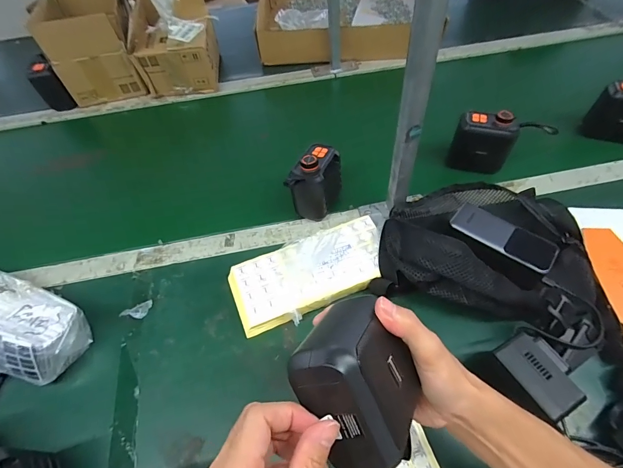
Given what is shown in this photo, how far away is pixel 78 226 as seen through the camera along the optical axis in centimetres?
77.2

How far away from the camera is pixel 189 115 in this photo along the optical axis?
2.572 ft

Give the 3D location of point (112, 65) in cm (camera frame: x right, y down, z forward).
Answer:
(-41.5, -35.1, 70.9)

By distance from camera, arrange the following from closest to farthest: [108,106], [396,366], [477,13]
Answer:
1. [396,366]
2. [108,106]
3. [477,13]

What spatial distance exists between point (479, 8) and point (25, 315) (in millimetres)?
1290

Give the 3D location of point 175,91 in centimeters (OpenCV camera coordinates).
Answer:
(-30.6, -32.0, 76.2)

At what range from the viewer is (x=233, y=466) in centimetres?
17.5

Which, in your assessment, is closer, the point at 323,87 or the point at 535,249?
the point at 535,249

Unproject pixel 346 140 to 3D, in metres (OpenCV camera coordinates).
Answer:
(0.086, -0.230, 0.834)

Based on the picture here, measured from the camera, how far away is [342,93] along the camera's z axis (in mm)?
807

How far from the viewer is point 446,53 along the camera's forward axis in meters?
0.82

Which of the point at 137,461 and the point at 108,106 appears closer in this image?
the point at 137,461

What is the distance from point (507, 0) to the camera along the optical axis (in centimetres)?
97.3

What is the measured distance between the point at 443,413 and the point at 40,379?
17.43 inches

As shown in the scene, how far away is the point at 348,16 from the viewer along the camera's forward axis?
3.036ft

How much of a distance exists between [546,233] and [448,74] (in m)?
0.61

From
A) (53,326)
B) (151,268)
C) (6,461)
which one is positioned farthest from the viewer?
(151,268)

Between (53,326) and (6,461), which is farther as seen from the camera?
(53,326)

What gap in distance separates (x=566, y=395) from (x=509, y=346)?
2.34 inches

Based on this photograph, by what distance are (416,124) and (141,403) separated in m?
0.46

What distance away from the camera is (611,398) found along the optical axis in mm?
376

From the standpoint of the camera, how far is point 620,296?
1.357 feet

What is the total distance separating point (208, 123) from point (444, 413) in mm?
750
